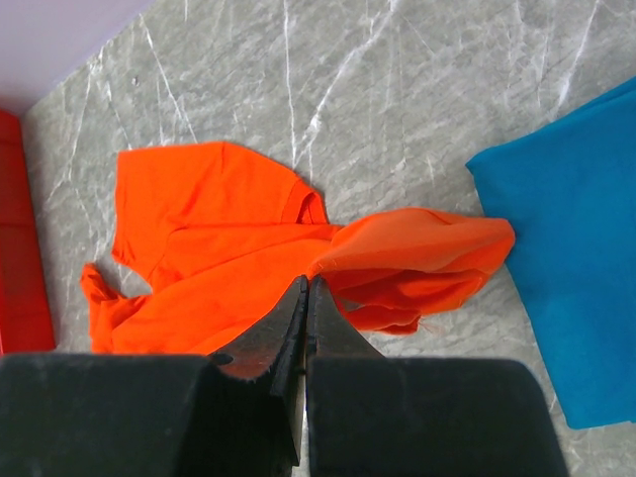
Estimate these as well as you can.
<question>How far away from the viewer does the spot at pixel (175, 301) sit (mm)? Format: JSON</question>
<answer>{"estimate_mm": 457}</answer>
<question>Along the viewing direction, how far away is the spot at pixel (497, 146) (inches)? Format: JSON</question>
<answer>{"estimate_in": 11.7}</answer>
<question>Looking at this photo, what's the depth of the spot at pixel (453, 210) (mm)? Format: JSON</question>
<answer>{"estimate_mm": 343}</answer>
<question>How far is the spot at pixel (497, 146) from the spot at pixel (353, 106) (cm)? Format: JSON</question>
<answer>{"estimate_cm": 15.0}</answer>
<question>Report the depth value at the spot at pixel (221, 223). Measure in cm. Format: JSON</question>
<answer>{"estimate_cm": 46.0}</answer>
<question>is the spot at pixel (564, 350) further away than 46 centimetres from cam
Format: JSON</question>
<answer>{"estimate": false}</answer>
